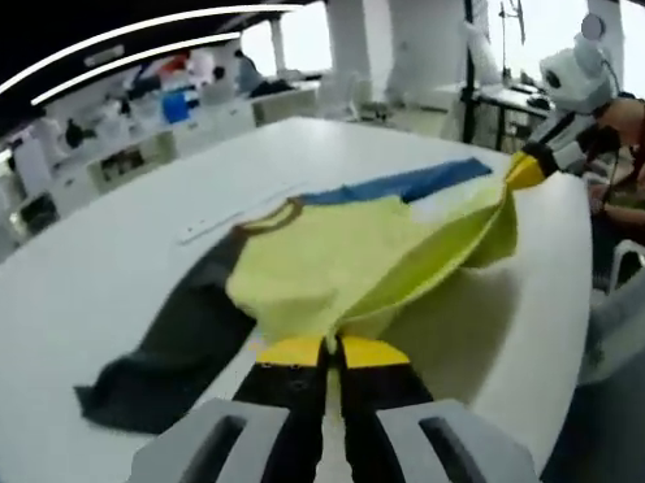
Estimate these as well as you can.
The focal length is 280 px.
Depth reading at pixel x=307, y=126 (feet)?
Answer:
Pixel x=307, y=126 sits about 3.3 ft away.
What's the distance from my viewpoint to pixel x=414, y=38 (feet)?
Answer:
Around 12.2 ft.
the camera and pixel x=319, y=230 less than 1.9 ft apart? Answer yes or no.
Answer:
Yes.
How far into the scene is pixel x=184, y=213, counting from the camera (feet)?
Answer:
Depth: 1.7 ft.
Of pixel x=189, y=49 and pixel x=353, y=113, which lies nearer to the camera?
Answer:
Pretty sure it's pixel x=353, y=113.
